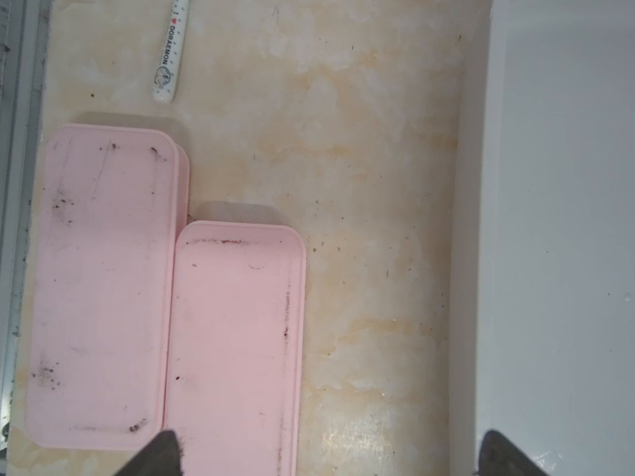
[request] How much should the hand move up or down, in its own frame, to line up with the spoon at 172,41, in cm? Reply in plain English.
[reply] The gripper's vertical error to the spoon at 172,41, expressed in its own frame, is 10.3 cm up.
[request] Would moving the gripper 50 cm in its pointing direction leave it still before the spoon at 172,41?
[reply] No
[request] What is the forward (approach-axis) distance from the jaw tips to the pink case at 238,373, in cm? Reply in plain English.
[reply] The pink case at 238,373 lies ahead of the gripper tips, along the gripper axis, by 10.5 cm.
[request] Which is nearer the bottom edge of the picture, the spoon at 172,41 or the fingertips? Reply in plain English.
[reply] The fingertips are closer to the bottom edge than the spoon at 172,41.
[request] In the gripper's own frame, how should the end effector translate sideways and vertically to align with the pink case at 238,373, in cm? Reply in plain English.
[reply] In the gripper's frame, pointing the fingers straight at the pink case at 238,373 calls for a shift of 5.4 cm left and 8.5 cm down.
